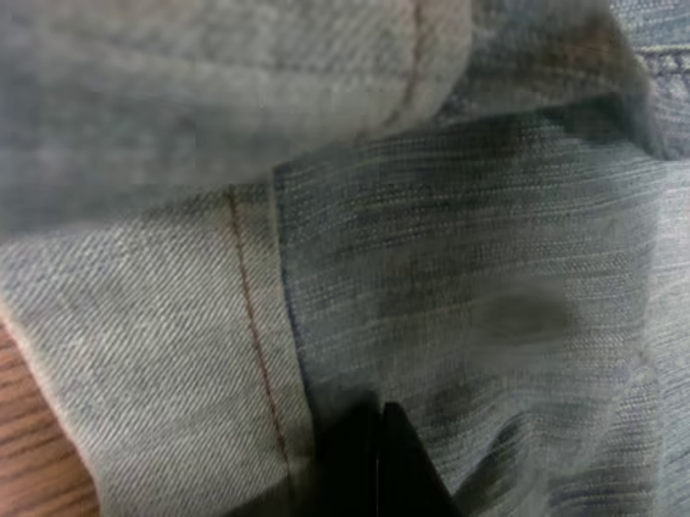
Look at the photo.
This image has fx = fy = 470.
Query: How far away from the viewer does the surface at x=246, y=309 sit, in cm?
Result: 7.9 cm.
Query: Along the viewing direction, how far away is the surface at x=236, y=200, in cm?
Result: 7.6 cm.
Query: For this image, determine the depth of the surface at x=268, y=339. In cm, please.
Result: 8.1 cm.
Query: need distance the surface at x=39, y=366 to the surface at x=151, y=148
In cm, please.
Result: 3.6 cm.
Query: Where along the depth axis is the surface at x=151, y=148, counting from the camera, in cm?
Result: 6.8 cm.
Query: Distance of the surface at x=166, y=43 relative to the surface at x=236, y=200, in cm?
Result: 2.4 cm.
